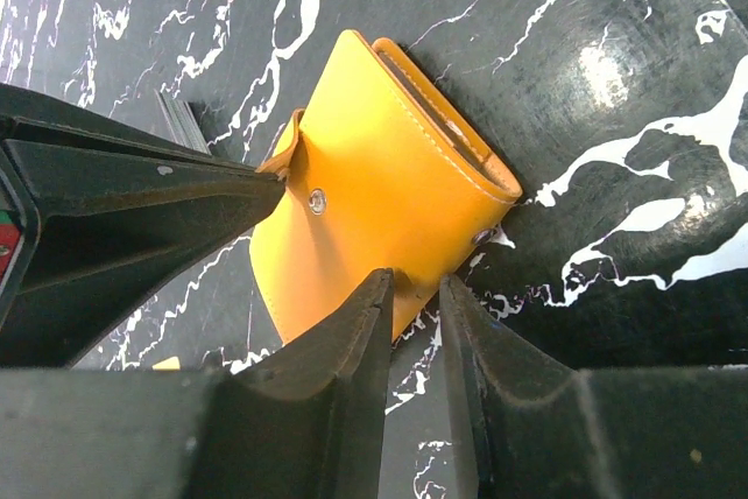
Input: What's the depth of the card holder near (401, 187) in this frame in inches? Round it.
Output: about 6 inches
